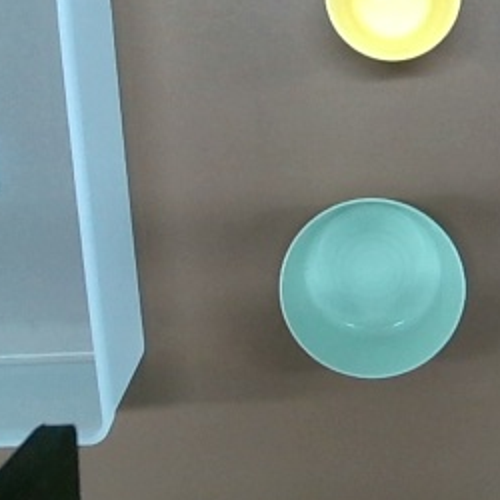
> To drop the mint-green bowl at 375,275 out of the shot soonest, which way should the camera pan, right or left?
left
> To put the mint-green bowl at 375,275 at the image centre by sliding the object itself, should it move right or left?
left
